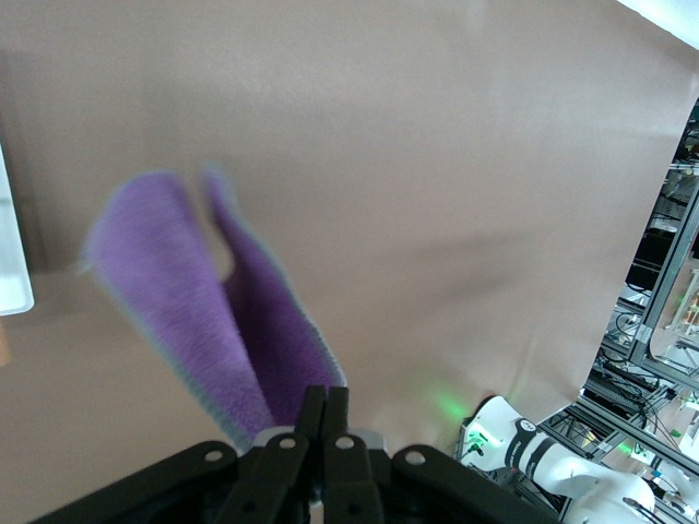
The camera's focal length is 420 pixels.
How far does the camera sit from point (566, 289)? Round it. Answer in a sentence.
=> From the viewpoint of this photo, point (566, 289) is 118 cm away.
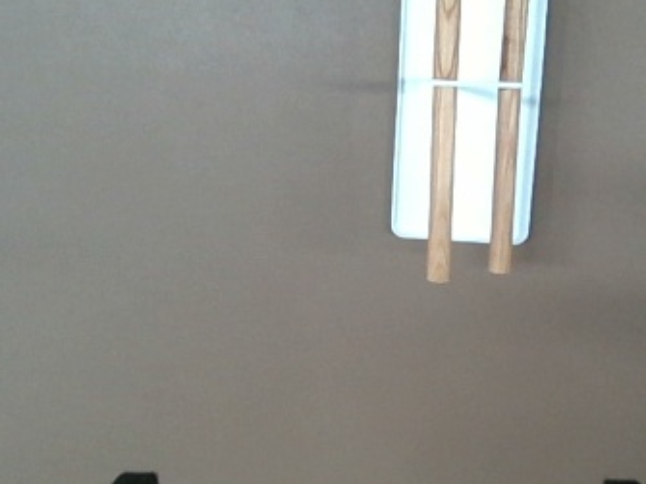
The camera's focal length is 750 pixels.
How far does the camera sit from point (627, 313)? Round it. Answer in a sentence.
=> From the viewpoint of this photo, point (627, 313) is 56 cm away.
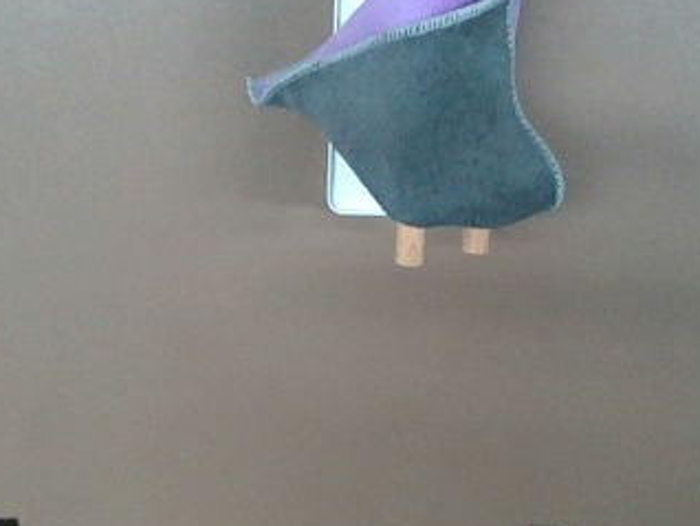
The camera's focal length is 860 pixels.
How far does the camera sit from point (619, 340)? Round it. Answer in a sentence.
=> From the viewpoint of this photo, point (619, 340) is 60 cm away.
